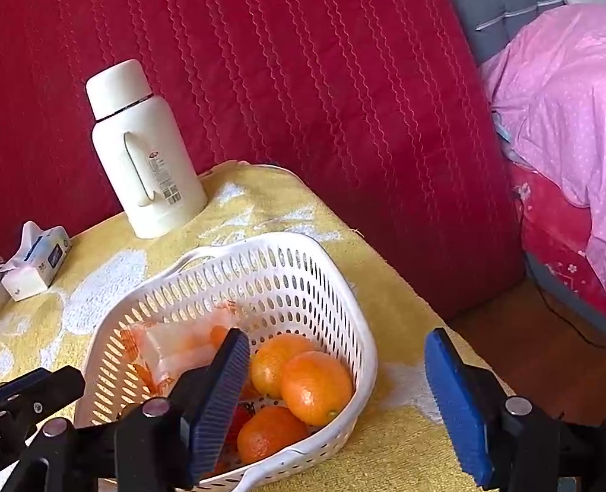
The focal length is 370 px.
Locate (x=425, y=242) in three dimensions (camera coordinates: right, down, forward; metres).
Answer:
(0.350, -0.011, 1.009)

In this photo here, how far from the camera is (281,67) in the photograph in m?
0.853

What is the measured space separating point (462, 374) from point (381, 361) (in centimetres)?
14.5

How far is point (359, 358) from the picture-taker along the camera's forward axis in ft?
0.541

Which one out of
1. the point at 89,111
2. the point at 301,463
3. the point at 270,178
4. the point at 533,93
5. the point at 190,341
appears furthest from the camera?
the point at 533,93

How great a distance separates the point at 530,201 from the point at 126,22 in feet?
4.218

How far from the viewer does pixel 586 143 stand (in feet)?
2.270

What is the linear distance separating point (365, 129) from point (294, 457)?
0.899 m

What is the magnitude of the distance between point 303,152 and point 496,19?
3.225 ft

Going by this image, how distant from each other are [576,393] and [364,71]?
1040mm

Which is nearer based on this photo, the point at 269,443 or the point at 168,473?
the point at 168,473

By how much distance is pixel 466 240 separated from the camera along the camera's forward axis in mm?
1031

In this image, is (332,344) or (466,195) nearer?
(332,344)

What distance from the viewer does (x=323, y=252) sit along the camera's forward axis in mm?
211

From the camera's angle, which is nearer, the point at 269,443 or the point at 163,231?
the point at 269,443

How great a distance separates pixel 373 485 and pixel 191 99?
0.897 metres

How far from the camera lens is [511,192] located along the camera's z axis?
1029 millimetres

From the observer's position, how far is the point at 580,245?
0.776 metres

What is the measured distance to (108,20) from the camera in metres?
0.736

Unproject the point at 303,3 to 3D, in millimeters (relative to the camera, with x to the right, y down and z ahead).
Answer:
(-13, -643, 817)

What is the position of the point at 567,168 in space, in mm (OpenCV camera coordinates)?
(719, -217, 794)

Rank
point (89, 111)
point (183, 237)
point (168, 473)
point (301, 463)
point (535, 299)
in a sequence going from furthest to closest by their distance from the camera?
point (535, 299) → point (89, 111) → point (183, 237) → point (301, 463) → point (168, 473)

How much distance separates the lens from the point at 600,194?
656 millimetres
